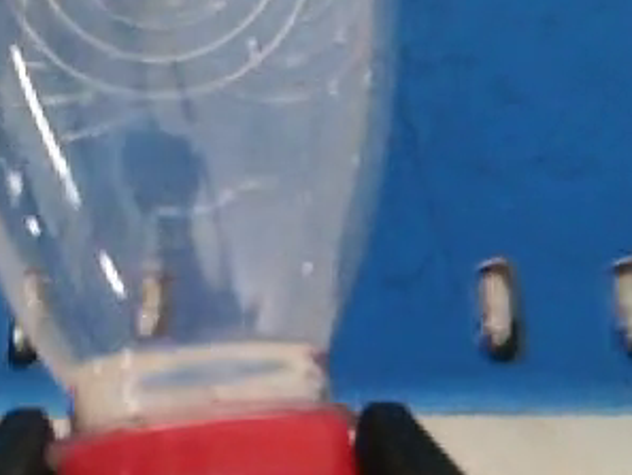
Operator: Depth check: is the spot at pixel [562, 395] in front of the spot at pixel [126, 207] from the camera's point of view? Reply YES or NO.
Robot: NO.
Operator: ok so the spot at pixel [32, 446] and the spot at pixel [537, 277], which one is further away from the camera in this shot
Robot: The spot at pixel [537, 277].
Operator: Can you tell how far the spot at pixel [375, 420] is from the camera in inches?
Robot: 4.5 in.
